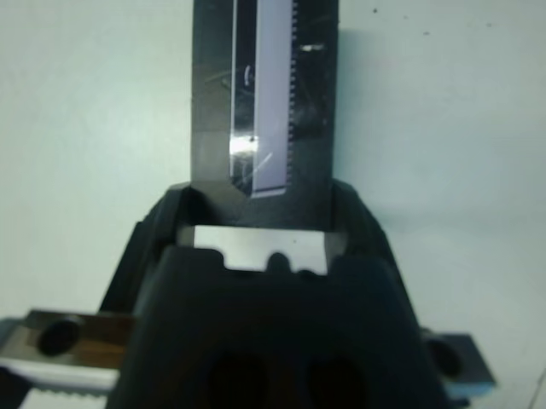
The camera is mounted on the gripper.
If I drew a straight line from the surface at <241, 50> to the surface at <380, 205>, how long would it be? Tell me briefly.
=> Best guess: 4.4 in.
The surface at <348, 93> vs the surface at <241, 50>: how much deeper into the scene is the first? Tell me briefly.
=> Approximately 2.0 in.
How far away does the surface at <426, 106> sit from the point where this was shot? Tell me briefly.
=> The depth is 5.5 in.
